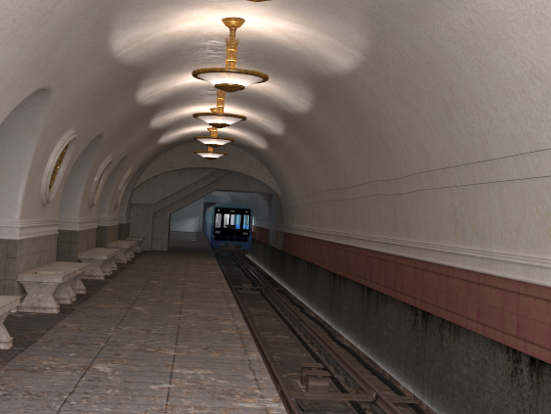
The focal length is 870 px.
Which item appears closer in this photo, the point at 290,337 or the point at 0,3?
the point at 0,3

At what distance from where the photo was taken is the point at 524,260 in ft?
28.0

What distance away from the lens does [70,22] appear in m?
8.73

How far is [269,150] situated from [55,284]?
14.6 metres

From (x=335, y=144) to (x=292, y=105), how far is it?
3.73 ft

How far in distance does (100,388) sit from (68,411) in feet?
2.86

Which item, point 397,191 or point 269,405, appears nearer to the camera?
point 269,405

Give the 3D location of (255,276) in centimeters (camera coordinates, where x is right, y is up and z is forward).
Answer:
(-81, -276, 3479)

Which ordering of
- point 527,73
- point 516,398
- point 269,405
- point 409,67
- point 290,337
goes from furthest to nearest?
point 290,337
point 409,67
point 516,398
point 527,73
point 269,405

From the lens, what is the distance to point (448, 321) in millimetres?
11301

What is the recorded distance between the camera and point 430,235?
39.1ft

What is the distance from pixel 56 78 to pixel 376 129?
5.12m

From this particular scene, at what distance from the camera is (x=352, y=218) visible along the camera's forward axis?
17.7 metres

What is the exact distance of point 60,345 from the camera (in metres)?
9.05

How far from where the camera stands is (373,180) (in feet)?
49.3

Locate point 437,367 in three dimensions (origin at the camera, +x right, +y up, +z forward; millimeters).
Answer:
(2145, -2124, 11735)

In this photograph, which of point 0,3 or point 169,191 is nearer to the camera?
point 0,3

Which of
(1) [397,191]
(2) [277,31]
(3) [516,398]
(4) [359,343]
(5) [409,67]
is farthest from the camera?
(4) [359,343]

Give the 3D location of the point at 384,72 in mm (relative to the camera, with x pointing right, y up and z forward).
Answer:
(1356, 1671, 10796)

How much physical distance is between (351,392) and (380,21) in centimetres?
594

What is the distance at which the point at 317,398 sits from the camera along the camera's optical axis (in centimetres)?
1184

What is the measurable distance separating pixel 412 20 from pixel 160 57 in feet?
17.8

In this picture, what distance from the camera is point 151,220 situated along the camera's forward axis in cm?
3180
